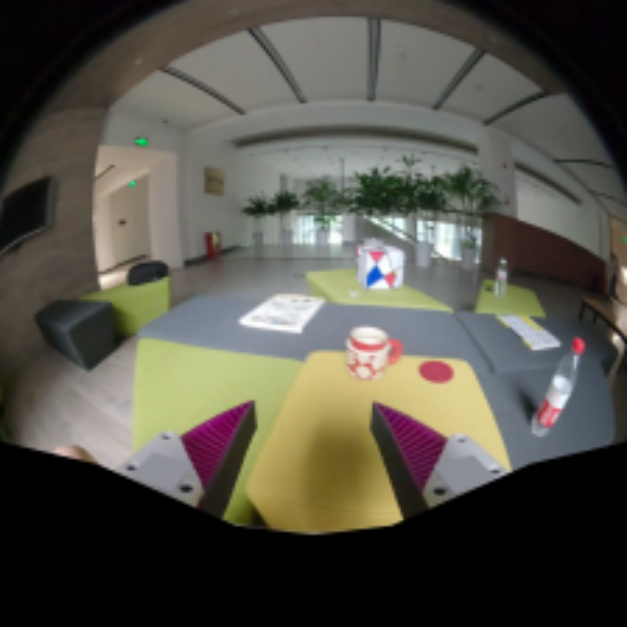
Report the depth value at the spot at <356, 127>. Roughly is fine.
Depth: 440 cm.
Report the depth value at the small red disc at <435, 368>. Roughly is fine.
Depth: 53 cm.
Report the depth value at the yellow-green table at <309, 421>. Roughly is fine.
Depth: 42 cm.
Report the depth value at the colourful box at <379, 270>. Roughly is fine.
Depth: 125 cm.
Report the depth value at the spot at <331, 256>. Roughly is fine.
Depth: 490 cm.
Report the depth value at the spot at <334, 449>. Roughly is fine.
Depth: 36 cm.
